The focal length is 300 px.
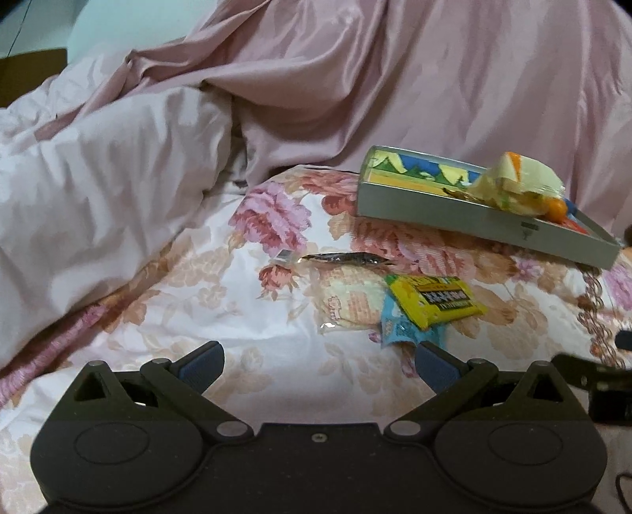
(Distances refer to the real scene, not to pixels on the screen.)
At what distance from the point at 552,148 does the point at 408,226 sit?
21.09 inches

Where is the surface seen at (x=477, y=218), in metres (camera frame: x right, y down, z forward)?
(0.157, -0.055, 0.260)

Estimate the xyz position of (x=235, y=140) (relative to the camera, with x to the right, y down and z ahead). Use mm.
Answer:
(-132, -209, 418)

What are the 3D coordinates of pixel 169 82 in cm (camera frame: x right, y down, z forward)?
(-19.8, -25.1, 29.3)

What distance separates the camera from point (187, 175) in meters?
0.309

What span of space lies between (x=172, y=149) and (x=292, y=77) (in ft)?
0.667

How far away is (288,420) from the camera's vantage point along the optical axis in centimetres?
17.2

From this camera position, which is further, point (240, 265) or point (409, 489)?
point (240, 265)

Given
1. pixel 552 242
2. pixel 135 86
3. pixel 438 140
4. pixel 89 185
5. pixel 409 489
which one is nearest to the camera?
pixel 409 489

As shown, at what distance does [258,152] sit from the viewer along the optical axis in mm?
418

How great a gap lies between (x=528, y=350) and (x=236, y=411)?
0.875 ft

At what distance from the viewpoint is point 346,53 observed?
398 mm

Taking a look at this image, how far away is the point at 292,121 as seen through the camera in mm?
441

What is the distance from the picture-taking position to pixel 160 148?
25.9cm

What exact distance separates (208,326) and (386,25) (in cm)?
54.7

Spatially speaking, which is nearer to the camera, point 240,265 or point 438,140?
point 240,265

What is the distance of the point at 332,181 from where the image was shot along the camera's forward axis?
14.96 inches

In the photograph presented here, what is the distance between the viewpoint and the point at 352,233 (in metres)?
0.340

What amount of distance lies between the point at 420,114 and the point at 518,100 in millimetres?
226

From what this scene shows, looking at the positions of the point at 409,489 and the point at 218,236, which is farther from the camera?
the point at 218,236

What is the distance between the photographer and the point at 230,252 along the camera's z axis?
0.323 metres

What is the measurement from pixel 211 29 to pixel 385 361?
553 millimetres

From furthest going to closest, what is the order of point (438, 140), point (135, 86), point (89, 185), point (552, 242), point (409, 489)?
point (438, 140) → point (135, 86) → point (552, 242) → point (89, 185) → point (409, 489)
